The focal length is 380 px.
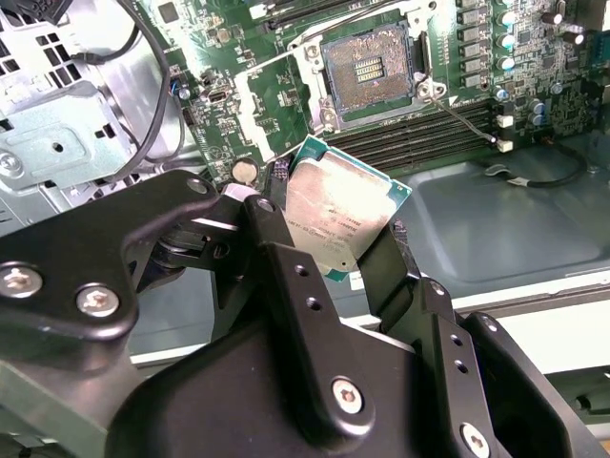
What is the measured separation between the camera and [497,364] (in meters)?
0.100

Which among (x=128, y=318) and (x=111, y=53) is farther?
(x=111, y=53)

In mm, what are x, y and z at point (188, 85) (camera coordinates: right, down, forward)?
(-85, -103, 277)

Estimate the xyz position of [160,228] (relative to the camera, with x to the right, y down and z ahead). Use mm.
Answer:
(-34, 1, 90)

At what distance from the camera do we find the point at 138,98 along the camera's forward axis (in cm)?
29.3

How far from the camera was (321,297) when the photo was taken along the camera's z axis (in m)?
0.086

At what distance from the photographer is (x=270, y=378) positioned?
0.069 metres

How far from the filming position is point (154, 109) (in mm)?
298

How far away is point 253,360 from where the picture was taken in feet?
0.232

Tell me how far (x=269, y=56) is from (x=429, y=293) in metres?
0.213

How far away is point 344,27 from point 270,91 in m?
0.067

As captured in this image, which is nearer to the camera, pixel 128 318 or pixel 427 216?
pixel 128 318

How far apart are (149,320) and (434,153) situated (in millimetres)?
247

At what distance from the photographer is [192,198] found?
10.3 cm

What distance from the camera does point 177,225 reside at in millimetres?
102

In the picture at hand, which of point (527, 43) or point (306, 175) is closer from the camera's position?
point (306, 175)

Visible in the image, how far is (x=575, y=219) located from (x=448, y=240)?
0.244ft

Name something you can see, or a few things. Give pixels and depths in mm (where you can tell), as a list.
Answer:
- cpu (344, 215): 148 mm
- thin wire lever (474, 129)
